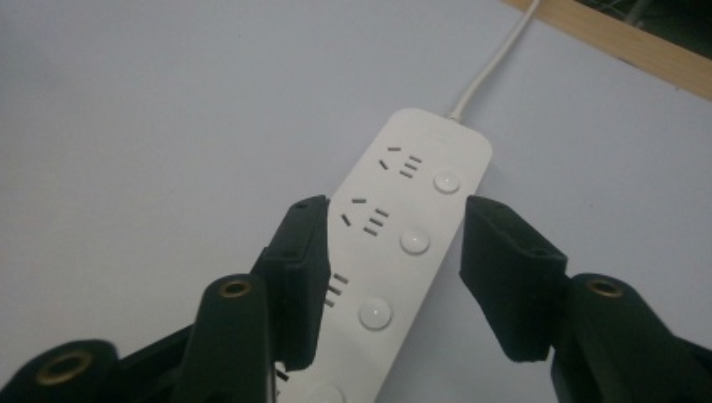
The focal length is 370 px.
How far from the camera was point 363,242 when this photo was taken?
18.5cm

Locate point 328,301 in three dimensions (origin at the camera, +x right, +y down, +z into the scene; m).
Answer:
(-0.013, 0.046, 0.169)

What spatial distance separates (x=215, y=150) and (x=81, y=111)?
11.3 cm

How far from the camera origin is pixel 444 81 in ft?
0.979

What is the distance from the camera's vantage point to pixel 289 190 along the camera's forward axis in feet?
0.784

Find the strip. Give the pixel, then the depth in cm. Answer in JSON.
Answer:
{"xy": [420, 202], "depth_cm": 19.9}

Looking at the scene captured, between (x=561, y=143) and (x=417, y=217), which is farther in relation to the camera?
(x=561, y=143)

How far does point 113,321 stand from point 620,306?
22.1 cm

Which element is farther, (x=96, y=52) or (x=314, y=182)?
(x=96, y=52)

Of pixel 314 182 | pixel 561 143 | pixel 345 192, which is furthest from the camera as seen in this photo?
pixel 561 143

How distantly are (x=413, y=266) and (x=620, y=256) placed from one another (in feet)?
0.455

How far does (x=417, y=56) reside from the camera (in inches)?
12.40

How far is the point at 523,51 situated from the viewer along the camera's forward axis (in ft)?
1.054

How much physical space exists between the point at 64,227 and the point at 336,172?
17.0cm

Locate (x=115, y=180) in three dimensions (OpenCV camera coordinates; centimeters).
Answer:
(-15.9, -1.4, 23.9)

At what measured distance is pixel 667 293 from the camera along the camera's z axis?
20.9 centimetres

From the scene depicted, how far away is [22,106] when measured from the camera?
0.272 m

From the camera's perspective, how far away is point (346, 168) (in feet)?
0.818
